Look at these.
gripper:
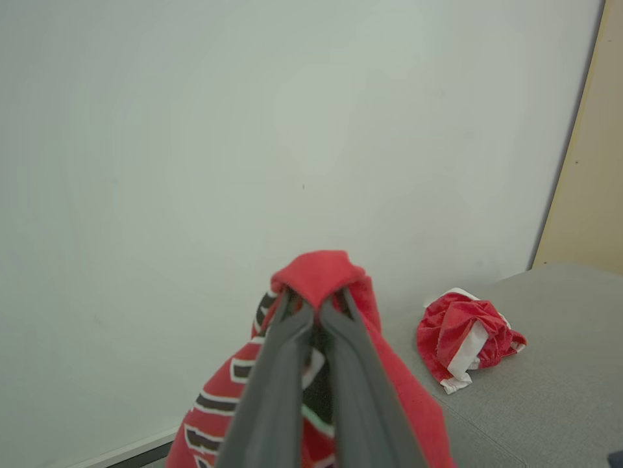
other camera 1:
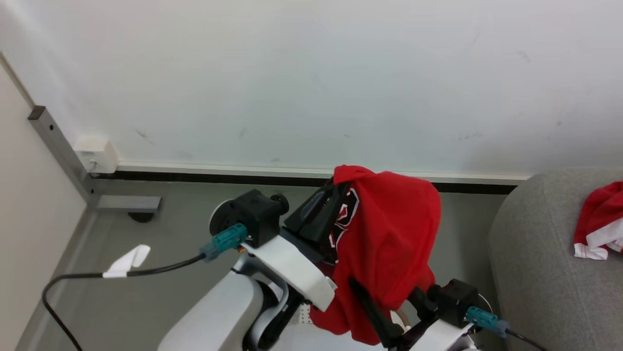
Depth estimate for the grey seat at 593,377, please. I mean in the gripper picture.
Approximately 49.0 centimetres.
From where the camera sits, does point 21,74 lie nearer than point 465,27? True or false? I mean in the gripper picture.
True.
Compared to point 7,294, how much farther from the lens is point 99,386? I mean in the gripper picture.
Approximately 10.2 centimetres.
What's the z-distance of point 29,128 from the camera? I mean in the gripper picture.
Approximately 41.2 centimetres.
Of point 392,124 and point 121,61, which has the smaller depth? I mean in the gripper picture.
Point 121,61.
